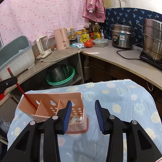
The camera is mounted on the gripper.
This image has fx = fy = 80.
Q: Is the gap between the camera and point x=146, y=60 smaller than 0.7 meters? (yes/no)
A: yes
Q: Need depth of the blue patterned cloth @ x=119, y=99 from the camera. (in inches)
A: approx. 10.7 inches
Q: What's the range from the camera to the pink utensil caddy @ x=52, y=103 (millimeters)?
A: approx. 213 millimeters
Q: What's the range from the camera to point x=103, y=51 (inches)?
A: approx. 25.8 inches
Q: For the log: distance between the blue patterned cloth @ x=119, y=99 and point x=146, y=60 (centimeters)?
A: approx. 44.8 centimeters
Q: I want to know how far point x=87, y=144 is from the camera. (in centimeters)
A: approx. 18.1 centimeters
